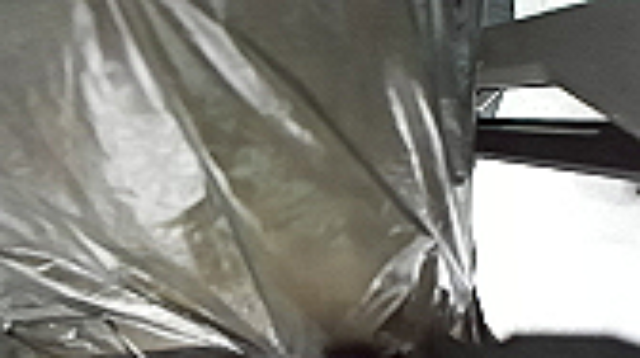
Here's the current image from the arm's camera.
Comparing how far the spot at pixel x=611, y=36 and the spot at pixel x=523, y=154 are from the camera, the nearer is the spot at pixel x=611, y=36.
distance from the spot at pixel x=600, y=85 to the spot at pixel x=520, y=59 is roughly 1.4 inches
The spot at pixel x=520, y=59 and the spot at pixel x=600, y=89 differ in depth, and the closer of them is the spot at pixel x=600, y=89.
